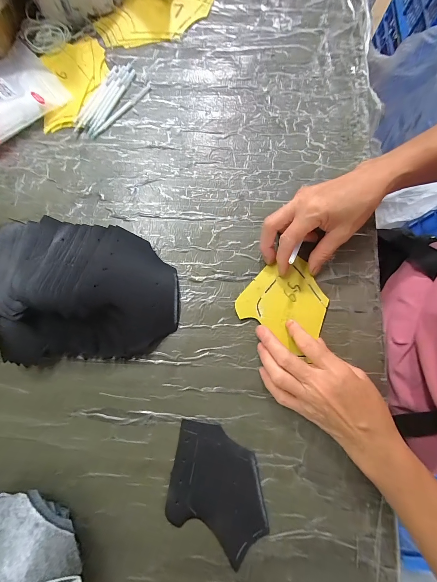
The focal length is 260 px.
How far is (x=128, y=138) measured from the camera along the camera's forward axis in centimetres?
35.6

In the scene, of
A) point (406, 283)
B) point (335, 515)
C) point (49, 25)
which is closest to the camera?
point (335, 515)

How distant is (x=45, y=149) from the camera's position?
0.36m

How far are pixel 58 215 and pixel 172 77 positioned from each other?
25.7 cm

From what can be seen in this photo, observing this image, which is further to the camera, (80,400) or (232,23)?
(232,23)

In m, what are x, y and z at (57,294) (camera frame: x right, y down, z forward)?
(-0.164, 0.004, 0.260)

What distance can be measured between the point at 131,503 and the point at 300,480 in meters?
0.18

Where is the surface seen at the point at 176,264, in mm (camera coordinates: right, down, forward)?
(-53, -34, 325)

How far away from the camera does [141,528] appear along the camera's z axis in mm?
271

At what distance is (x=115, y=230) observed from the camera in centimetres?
30.2

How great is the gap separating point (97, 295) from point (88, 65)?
350 millimetres

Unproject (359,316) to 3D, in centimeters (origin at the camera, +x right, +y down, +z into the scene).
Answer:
(16.7, 3.0, 30.3)

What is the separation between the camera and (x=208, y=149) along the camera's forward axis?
1.154 ft

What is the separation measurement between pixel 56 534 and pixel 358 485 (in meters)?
0.31

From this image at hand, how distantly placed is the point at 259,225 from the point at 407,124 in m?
0.71

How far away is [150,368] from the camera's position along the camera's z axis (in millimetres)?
303

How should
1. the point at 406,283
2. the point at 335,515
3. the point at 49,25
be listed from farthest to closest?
the point at 49,25
the point at 406,283
the point at 335,515

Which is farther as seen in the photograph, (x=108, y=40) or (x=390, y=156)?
(x=108, y=40)

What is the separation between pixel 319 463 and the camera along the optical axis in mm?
278

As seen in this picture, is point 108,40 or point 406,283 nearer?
point 406,283

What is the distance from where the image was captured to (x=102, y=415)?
0.29 m

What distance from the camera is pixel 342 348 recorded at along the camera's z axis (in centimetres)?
29.7

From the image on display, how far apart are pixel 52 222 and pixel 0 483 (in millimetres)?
296
